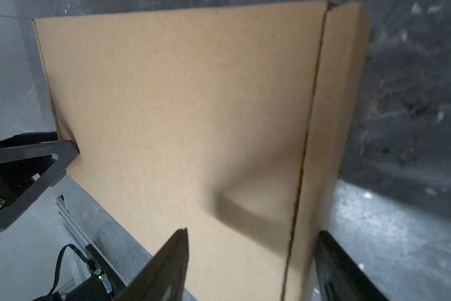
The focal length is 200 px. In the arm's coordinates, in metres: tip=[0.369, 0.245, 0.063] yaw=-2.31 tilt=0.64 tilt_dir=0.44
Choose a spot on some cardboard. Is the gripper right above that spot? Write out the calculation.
Cardboard: at (202, 103)
Where the gripper would land: (255, 232)
Error right in the image ≈ -0.028 m
Error up in the image ≈ 0.057 m
Image right, in the arm's axes = (cos(yaw), sin(yaw)) = (cos(-2.31), sin(-2.31)) = (-0.674, -0.739)
Image up, in the arm's axes = (-sin(yaw), cos(yaw)) = (0.739, -0.674)
Move = error right × image right + error up × image up = -0.028 × (-0.674, -0.739) + 0.057 × (0.739, -0.674) = (0.061, -0.018) m
Target = tip + move = (0.369, 0.245) + (0.061, -0.018) = (0.430, 0.227) m
Length of the move = √(0.061² + (-0.018)²) = 0.064 m
Lined up (within 0.02 m)? 0.064 ≥ 0.02, so no
